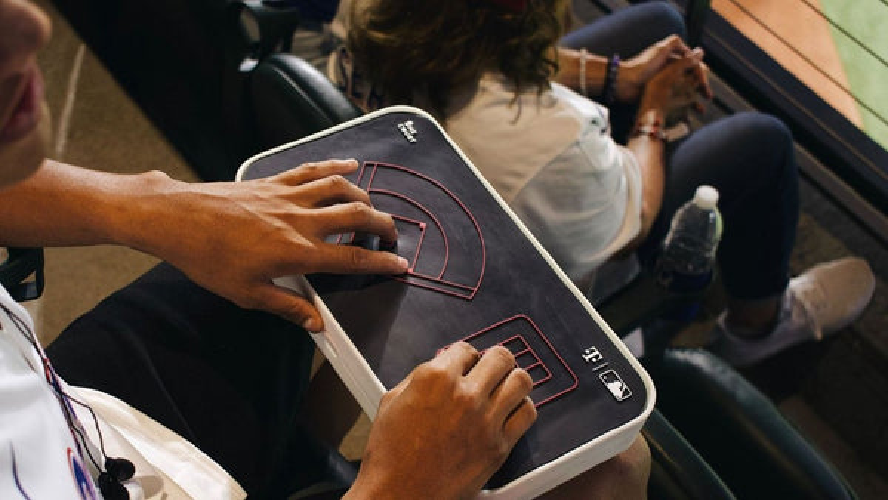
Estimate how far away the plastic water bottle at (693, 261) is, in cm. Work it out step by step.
Edges: (703, 184), (674, 320)
True size ≈ 24.5 cm
Size in pixels = √((703 − 674)² + (320 − 184)²) = 139 px
Focal length ≈ 810 px
Depth = focal length × true size / size in pixels = 810 × 24.5 / 139 = 142.8 cm
